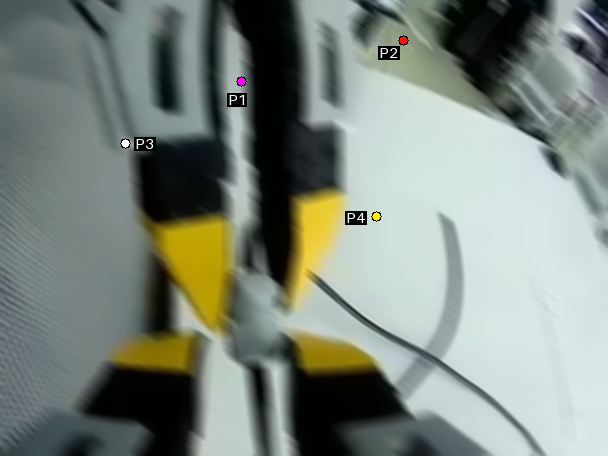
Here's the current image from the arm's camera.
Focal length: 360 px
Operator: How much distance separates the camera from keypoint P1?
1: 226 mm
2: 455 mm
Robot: 2
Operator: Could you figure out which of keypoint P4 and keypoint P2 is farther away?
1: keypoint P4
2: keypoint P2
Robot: 2
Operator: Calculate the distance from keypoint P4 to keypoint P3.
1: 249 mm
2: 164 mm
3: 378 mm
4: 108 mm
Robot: 3
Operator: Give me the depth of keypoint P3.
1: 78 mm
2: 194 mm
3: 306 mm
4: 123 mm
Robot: 1
